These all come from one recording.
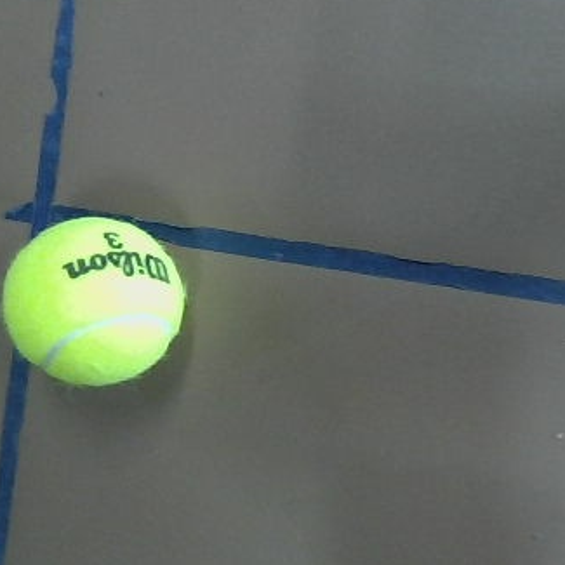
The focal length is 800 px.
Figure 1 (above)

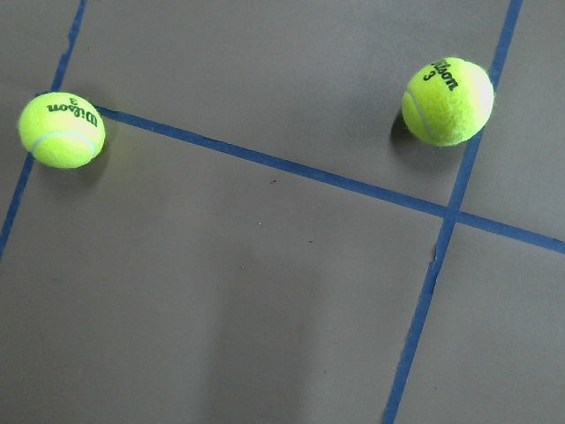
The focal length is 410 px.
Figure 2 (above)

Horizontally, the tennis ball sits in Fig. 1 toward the left.
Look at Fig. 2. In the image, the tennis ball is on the right.
